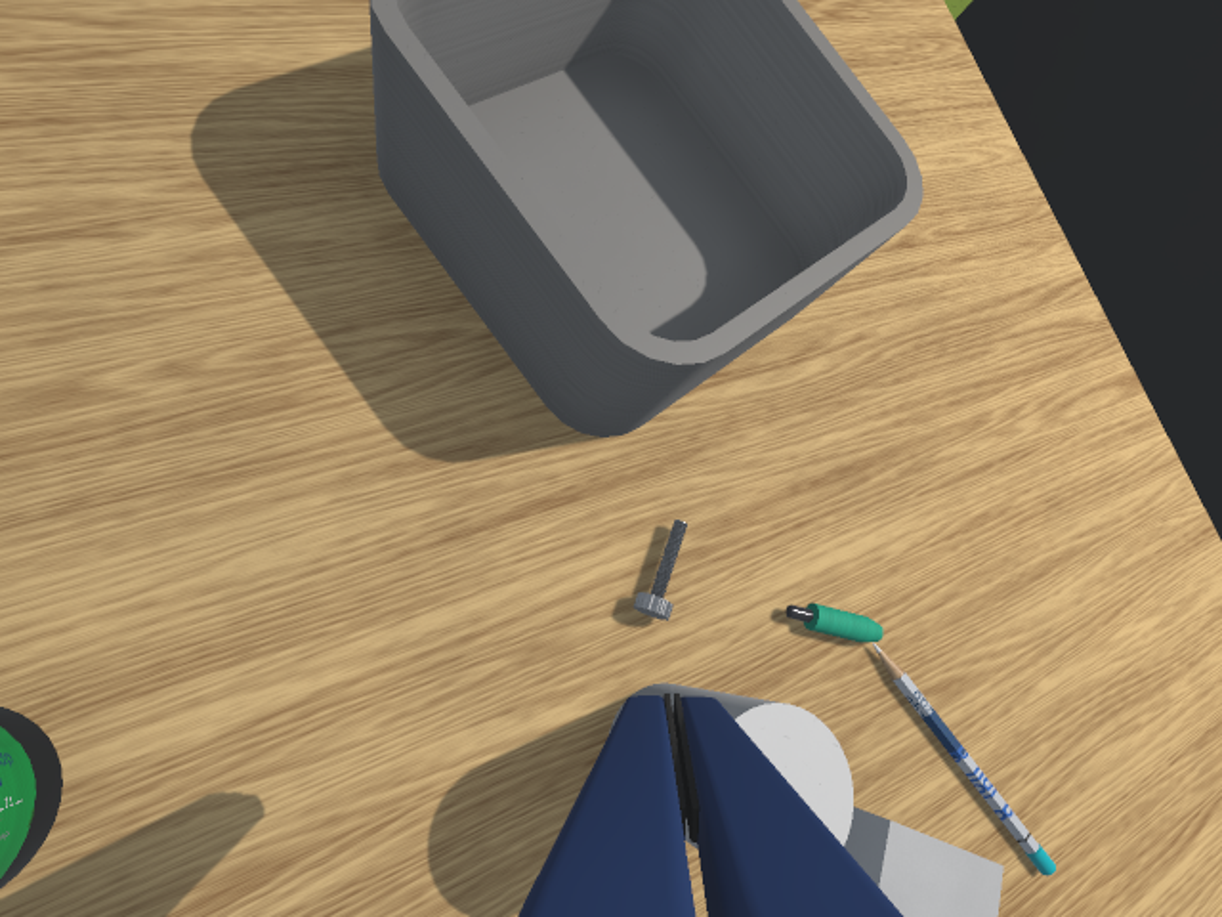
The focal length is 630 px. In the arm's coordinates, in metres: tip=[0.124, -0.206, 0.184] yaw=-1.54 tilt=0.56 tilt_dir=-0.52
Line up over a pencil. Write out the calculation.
Pencil: pixel (969, 767)
Where the gripper would land: (547, 675)
Error right in the image ≈ 0.183 m
Error up in the image ≈ -0.037 m
Image right, in the arm's axes = (cos(yaw), sin(yaw)) = (cos(-1.54), sin(-1.54)) = (0.031, -1.000)
Image up, in the arm's axes = (-sin(yaw), cos(yaw)) = (1.000, 0.031)
Move = error right · image right + error up · image up = 0.183 · (0.031, -1.000) + (-0.037) · (1.000, 0.031) = (-0.031, -0.184) m
Target = tip + move = (0.124, -0.206) + (-0.031, -0.184) = (0.093, -0.390) m
Distance to move = √((-0.031)² + (-0.184)²) = 0.187 m
Lined up before moving (within 0.02 m)? 0.187 ≥ 0.02, so no
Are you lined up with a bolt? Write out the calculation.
Bolt: pixel (663, 577)
Where the gripper would land: (547, 675)
Error right in the image ≈ 0.042 m
Error up in the image ≈ 0.037 m
Image right, in the arm's axes = (cos(yaw), sin(yaw)) = (cos(-1.54), sin(-1.54)) = (0.031, -1.000)
Image up, in the arm's axes = (-sin(yaw), cos(yaw)) = (1.000, 0.031)
Move = error right · image right + error up · image up = 0.042 · (0.031, -1.000) + 0.037 · (1.000, 0.031) = (0.038, -0.041) m
Target = tip + move = (0.124, -0.206) + (0.038, -0.041) = (0.162, -0.247) m
Distance to move = √(0.038² + (-0.041)²) = 0.056 m
Lined up (within 0.02 m)? 0.056 ≥ 0.02, so no
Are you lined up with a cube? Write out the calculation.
Cube: pixel (923, 870)
Where the gripper would land: (547, 675)
Error right in the image ≈ 0.117 m
Error up in the image ≈ -0.058 m
Image right, in the arm's axes = (cos(yaw), sin(yaw)) = (cos(-1.54), sin(-1.54)) = (0.031, -1.000)
Image up, in the arm's axes = (-sin(yaw), cos(yaw)) = (1.000, 0.031)
Move = error right · image right + error up · image up = 0.117 · (0.031, -1.000) + (-0.058) · (1.000, 0.031) = (-0.054, -0.119) m
Target = tip + move = (0.124, -0.206) + (-0.054, -0.119) = (0.070, -0.325) m
Distance to move = √((-0.054)² + (-0.119)²) = 0.131 m
Lined up (within 0.02 m)? 0.131 ≥ 0.02, so no
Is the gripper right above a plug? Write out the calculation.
Plug: pixel (837, 623)
Where the gripper would land: (547, 675)
Error right in the image ≈ 0.120 m
Error up in the image ≈ 0.020 m
Image right, in the arm's axes = (cos(yaw), sin(yaw)) = (cos(-1.54), sin(-1.54)) = (0.031, -1.000)
Image up, in the arm's axes = (-sin(yaw), cos(yaw)) = (1.000, 0.031)
Move = error right · image right + error up · image up = 0.120 · (0.031, -1.000) + 0.020 · (1.000, 0.031) = (0.024, -0.119) m
Target = tip + move = (0.124, -0.206) + (0.024, -0.119) = (0.148, -0.325) m
Distance to move = √(0.024² + (-0.119)²) = 0.121 m
Lined up (within 0.02 m)? 0.121 ≥ 0.02, so no
